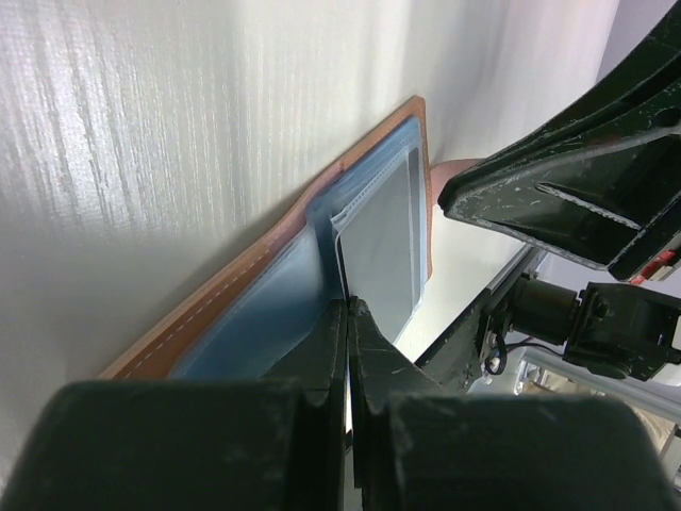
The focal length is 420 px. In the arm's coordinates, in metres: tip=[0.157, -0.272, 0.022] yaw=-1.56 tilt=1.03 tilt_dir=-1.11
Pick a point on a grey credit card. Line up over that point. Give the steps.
Grey credit card: at (385, 250)
Going straight down, the gripper lands at: (318, 297)
Error right in the picture ≈ 0.030 m
Error up in the picture ≈ 0.011 m
Picture right, in the arm's axes = (cos(yaw), sin(yaw)) = (cos(-1.56), sin(-1.56)) = (0.011, -1.000)
Picture up, in the arm's axes = (-sin(yaw), cos(yaw)) = (1.000, 0.011)
Move = error right × picture right + error up × picture up = 0.030 × (0.011, -1.000) + 0.011 × (1.000, 0.011) = (0.011, -0.030) m
Target = tip + move = (0.157, -0.272) + (0.011, -0.030) = (0.168, -0.302) m
Distance to move = √(0.011² + (-0.030)²) = 0.032 m
Lined up to begin with (within 0.02 m)? 0.032 ≥ 0.02, so no
